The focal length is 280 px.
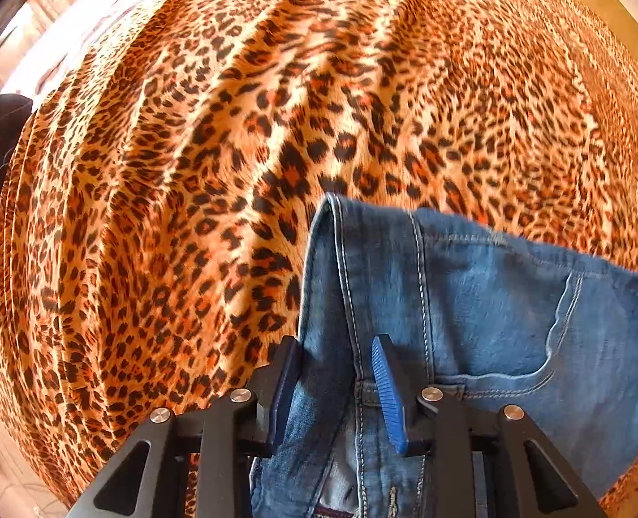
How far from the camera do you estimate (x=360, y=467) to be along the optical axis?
0.352 ft

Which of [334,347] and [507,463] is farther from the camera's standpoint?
[334,347]

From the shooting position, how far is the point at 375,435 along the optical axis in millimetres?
111

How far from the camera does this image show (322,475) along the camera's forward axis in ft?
0.360

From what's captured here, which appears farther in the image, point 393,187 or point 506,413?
point 393,187

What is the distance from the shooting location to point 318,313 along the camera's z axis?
0.121 metres

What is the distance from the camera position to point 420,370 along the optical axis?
0.120 meters

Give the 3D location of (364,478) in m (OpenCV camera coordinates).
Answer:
(0.021, 0.111, 0.105)

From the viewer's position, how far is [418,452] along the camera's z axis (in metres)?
0.059

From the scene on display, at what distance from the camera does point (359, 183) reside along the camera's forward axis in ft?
0.556

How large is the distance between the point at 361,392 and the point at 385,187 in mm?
123

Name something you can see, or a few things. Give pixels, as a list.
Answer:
- jeans (488, 307)
- leopard bedspread (242, 146)

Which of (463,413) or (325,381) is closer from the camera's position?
(463,413)

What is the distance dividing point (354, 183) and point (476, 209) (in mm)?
86

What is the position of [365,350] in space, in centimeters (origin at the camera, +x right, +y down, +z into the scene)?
(2.1, 4.2, 12.1)

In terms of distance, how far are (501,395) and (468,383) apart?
0.022 metres

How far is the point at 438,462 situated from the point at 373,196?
0.492 ft

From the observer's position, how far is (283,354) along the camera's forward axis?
10.3 centimetres
